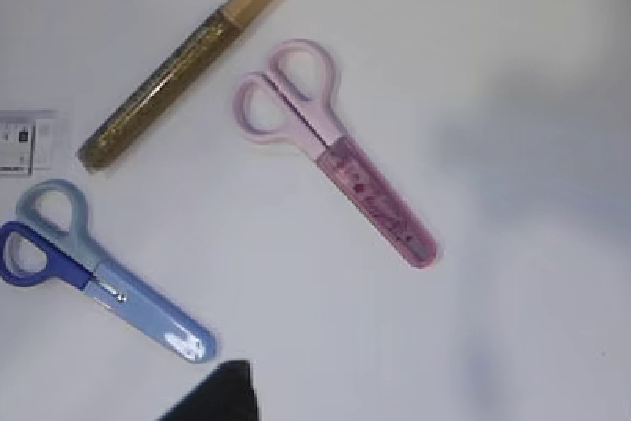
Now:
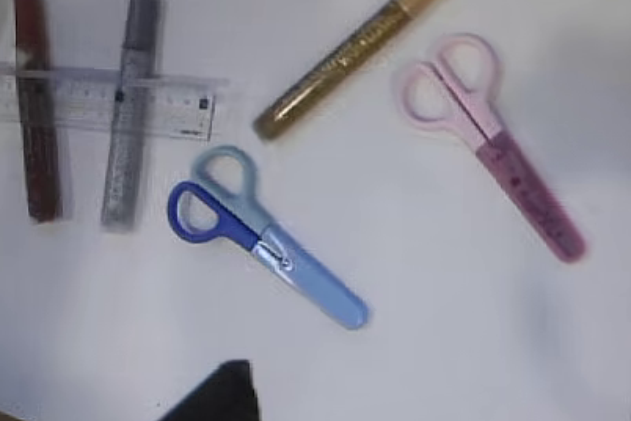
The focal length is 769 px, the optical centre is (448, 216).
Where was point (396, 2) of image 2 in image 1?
[221, 12]
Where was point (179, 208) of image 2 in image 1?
[6, 251]
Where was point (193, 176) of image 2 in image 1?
[19, 216]
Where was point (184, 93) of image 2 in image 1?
[2, 127]
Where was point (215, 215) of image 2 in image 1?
[44, 256]
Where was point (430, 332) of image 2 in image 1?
[283, 357]
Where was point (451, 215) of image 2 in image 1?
[296, 231]
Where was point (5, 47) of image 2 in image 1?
out of view
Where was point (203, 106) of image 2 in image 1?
[22, 139]
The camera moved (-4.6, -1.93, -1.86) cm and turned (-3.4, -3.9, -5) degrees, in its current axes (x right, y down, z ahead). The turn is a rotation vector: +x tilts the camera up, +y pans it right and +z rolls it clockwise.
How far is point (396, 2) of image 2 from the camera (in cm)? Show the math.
Match in image 1: (221, 12)
Lens distortion: small
Without the rotation = (221, 12) rotated by (3.4, 3.9, 5) degrees = (294, -51)
Shift in x = 294 - 396 = -102 px
Pixels from centre = 294 - 448 = -154 px
Depth = (focal length * move right - pixels from centre * move ahead) / shift = (769 * (-4.6) - (-154) * (-1.86)) / (-102) = (-3537.4 - 286.44) / (-102) = -3823.84 / (-102) = 37.5 cm
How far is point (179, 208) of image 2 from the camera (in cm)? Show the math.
Match in image 1: (6, 251)
Lens distortion: small
Without the rotation = (6, 251) rotated by (3.4, 3.9, 5) degrees = (74, 170)
Shift in x = 74 - 179 = -105 px
Pixels from centre = 74 - 448 = -374 px
Depth = (focal length * move right - pixels from centre * move ahead) / shift = (769 * (-4.6) - (-374) * (-1.86)) / (-105) = (-3537.4 - 695.64) / (-105) = -4233.04 / (-105) = 40.3 cm
